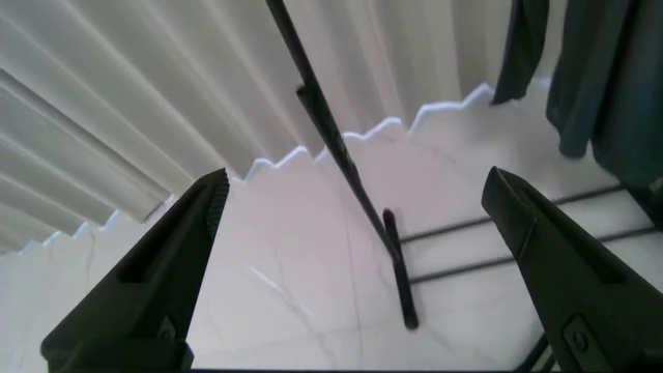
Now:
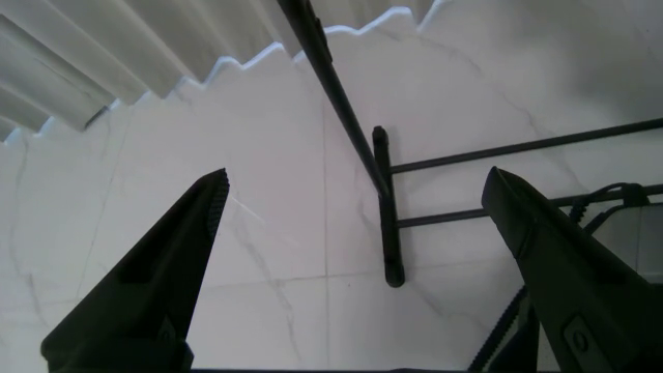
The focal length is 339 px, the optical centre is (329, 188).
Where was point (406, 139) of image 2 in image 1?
[409, 216]
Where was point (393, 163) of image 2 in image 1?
[400, 235]
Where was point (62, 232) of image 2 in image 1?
hidden
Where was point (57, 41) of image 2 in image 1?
[138, 157]
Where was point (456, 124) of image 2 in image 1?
[444, 203]
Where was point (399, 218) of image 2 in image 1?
[409, 276]
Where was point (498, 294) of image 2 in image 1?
[490, 330]
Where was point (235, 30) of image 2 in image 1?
[270, 140]
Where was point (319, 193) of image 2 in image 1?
[346, 262]
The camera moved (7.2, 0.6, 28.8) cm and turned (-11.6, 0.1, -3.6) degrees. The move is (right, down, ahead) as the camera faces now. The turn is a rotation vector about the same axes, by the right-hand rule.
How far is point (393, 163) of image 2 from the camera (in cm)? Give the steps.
Same point in image 1: (400, 235)
Lens distortion: small
Without the rotation = (400, 235) rotated by (11.6, -0.1, 3.6) degrees = (398, 170)
Disparity in y = 170 - 163 = 7 px, too small to triangulate
Depth by eye ≈ 85.5 cm
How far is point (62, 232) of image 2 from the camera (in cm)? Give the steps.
Same point in image 1: hidden, so can't triangulate
Depth by eye ≈ 112.8 cm
